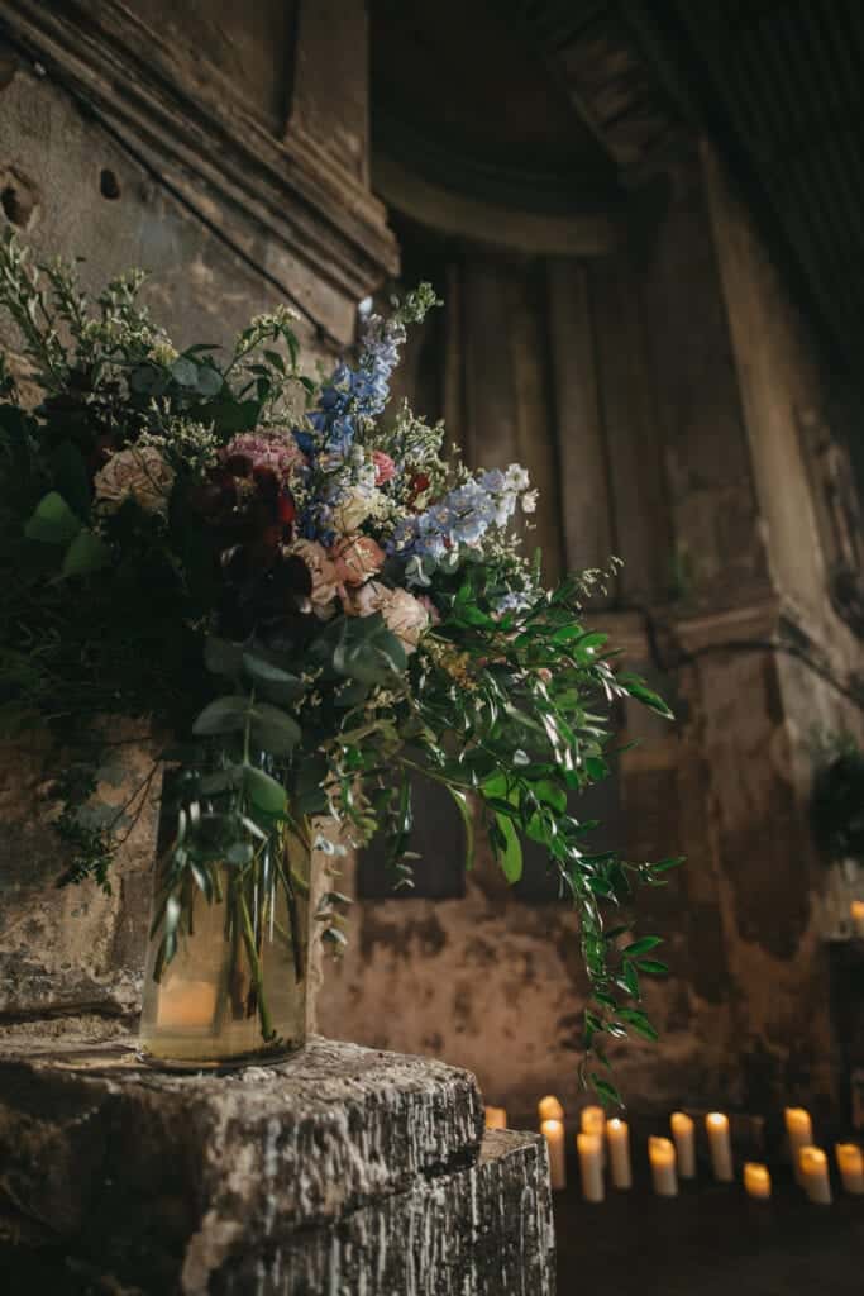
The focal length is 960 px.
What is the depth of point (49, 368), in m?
0.87
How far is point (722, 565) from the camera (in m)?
3.20
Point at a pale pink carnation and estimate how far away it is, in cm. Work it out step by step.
Location: (266, 451)
Endpoints: (225, 446), (305, 457)
Apparent span = √((305 − 225)² + (457 − 446)²) = 81 px
Physical span ≈ 6.5 cm
Distance = focal length × physical span ÷ apparent span = 960 × 6.5 ÷ 81 = 77.0 cm
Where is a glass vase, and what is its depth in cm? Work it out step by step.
Location: (233, 970)
Endpoints: (181, 1068), (299, 843)
Apparent span = √((299 − 181)² + (1068 − 843)²) = 254 px
Physical span ≈ 19.6 cm
Distance = focal length × physical span ÷ apparent span = 960 × 19.6 ÷ 254 = 74.1 cm
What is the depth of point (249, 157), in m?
1.43
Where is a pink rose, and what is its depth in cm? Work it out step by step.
Location: (391, 610)
Endpoints: (352, 591), (426, 629)
Apparent span = √((426 − 352)² + (629 − 591)²) = 83 px
Physical span ≈ 6.9 cm
Distance = focal length × physical span ÷ apparent span = 960 × 6.9 ÷ 83 = 79.8 cm
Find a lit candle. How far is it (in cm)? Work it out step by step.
Location: (798, 1134)
Endpoints: (798, 1108), (798, 1181)
Apparent span = 1181 − 1108 = 73 px
Physical span ≈ 18.0 cm
Distance = focal length × physical span ÷ apparent span = 960 × 18.0 ÷ 73 = 236.7 cm
